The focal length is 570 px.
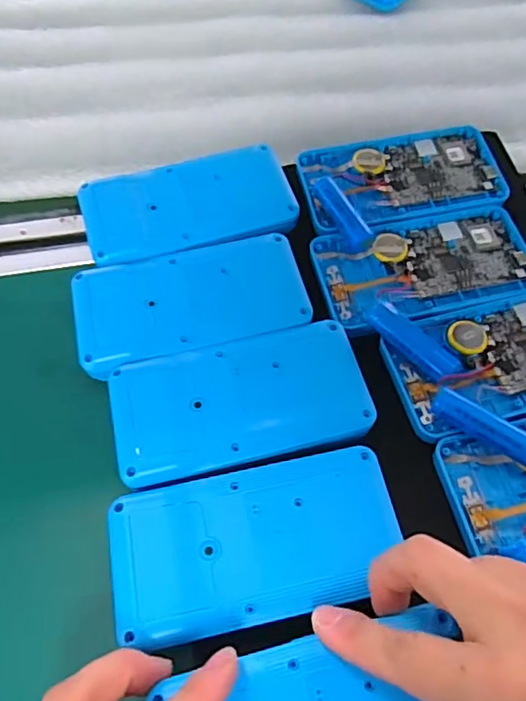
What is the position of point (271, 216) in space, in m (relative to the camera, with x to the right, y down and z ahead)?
(0.005, -0.078, 0.326)

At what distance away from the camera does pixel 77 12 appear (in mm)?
455

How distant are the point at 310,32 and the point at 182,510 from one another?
1.271 feet

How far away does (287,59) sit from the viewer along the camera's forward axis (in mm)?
432

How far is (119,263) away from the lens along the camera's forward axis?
308mm

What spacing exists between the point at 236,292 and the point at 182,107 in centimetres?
17.8

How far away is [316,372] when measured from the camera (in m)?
0.279

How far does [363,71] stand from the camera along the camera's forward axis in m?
0.424

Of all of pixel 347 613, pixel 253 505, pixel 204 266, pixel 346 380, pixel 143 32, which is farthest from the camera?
pixel 143 32

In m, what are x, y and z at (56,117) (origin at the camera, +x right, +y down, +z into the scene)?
(-0.145, -0.163, 0.395)

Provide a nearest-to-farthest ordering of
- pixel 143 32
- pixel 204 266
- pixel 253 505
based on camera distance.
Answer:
1. pixel 253 505
2. pixel 204 266
3. pixel 143 32

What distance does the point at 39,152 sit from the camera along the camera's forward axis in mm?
378

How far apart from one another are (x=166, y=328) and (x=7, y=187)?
0.527 ft

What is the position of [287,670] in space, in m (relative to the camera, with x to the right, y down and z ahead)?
(0.009, 0.119, 0.216)

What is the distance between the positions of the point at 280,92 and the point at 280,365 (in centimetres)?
23.1

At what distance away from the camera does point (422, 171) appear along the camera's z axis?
0.347 m

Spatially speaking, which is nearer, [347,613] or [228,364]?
[347,613]

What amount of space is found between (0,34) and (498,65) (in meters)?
0.386

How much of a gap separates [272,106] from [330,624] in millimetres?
330

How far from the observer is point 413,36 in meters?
0.445

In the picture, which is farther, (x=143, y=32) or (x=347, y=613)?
(x=143, y=32)

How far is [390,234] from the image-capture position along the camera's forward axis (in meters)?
0.325

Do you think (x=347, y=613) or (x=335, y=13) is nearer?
(x=347, y=613)
